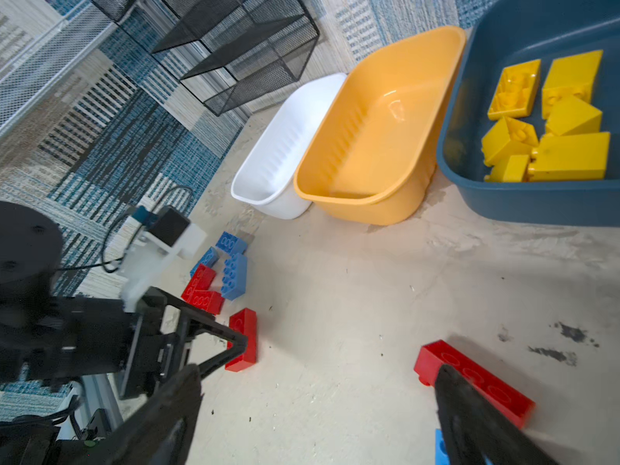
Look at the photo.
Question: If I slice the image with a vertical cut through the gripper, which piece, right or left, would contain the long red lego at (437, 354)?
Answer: right

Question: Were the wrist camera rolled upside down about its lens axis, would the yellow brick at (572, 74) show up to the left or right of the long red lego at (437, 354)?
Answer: left

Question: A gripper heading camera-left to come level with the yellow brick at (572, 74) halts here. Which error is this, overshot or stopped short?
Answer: overshot

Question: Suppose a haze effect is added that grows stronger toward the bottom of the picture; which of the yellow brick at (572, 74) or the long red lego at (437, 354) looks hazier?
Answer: the long red lego

